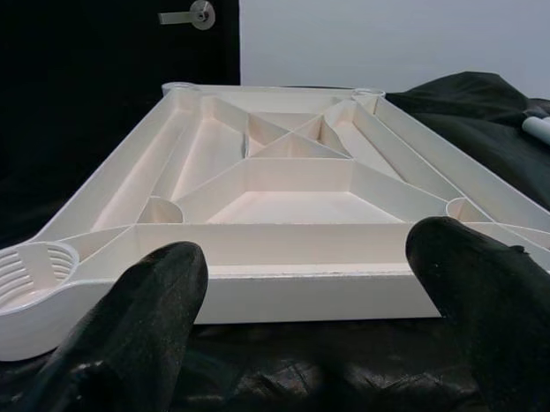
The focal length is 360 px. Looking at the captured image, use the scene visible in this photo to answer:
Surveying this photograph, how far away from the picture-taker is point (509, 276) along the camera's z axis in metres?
0.07

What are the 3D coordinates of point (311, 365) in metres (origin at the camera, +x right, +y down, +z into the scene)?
(0.018, 0.079, 0.178)

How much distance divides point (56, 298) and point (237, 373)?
0.285 ft

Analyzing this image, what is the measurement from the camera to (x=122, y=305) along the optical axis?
0.215 ft

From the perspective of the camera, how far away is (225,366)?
0.17 metres

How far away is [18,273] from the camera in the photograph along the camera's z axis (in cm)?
15.9

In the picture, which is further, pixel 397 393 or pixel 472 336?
pixel 397 393

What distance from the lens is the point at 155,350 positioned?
0.225 ft

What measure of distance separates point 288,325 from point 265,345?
0.02 metres

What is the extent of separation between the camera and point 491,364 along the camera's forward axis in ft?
0.23

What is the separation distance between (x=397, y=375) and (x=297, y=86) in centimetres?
70.5

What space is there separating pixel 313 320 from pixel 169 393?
13.0 cm

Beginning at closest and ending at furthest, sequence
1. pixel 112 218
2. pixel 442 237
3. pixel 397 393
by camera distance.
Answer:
pixel 442 237 → pixel 397 393 → pixel 112 218

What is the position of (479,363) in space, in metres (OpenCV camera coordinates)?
(0.042, 0.033, 0.073)

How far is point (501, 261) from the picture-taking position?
7.0 cm

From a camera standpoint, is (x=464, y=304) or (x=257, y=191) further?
(x=257, y=191)

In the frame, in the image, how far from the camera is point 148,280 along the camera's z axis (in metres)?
0.07

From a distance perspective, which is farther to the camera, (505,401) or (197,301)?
(197,301)

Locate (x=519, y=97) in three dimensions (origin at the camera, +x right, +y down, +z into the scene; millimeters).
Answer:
(449, -199, 648)

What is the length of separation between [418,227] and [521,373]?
44 millimetres

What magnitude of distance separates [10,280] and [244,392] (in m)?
0.12

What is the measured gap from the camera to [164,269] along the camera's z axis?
80 millimetres

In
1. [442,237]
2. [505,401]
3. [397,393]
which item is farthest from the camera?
[397,393]
